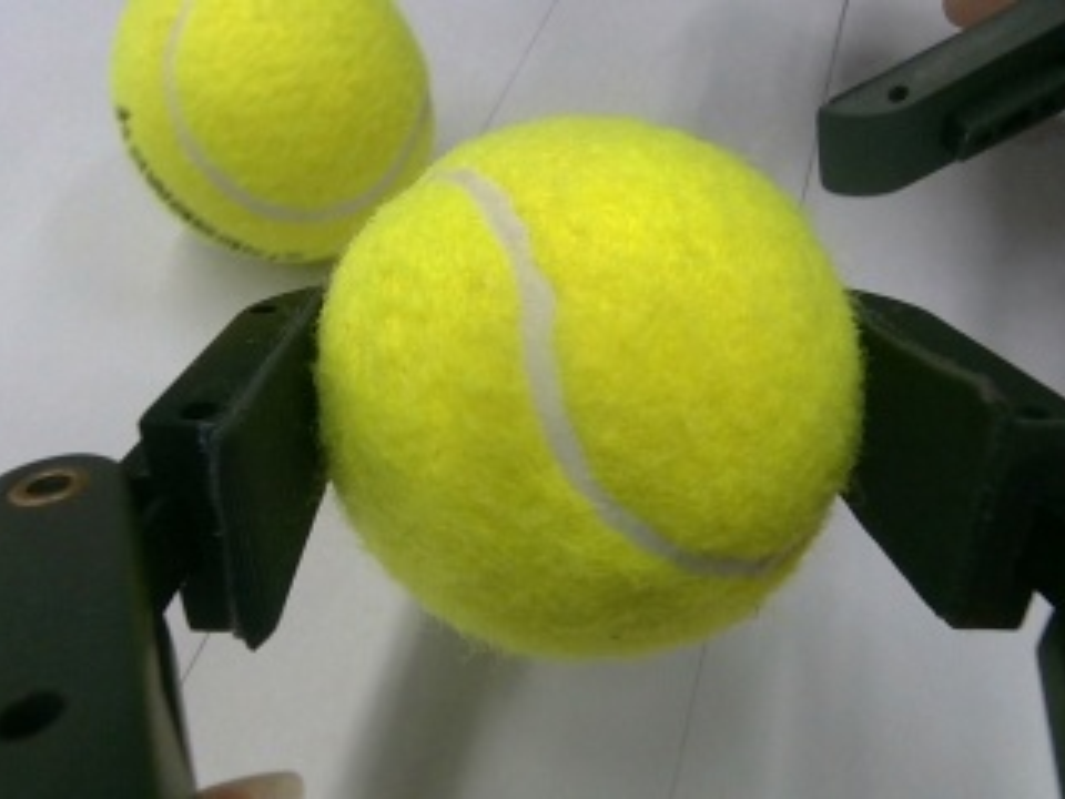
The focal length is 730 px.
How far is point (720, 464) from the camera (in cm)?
6.0
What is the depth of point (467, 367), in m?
0.061
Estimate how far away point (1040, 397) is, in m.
0.074
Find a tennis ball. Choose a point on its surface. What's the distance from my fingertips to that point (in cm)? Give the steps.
Where the fingertips would meet: at (561, 368), depth: about 10.8 cm
Tennis ball: at (590, 371), depth: about 5.9 cm
Forward = object depth - fingertip depth = 5.9 - 10.8 = -4.9 cm
Right of the fingertips: about 0.0 cm
Down from the fingertips: about 0.2 cm
Straight-line distance = sqrt(forward^2 + right^2 + down^2) = sqrt((-4.9)^2 + 0.0^2 + 0.2^2) = 4.9 cm
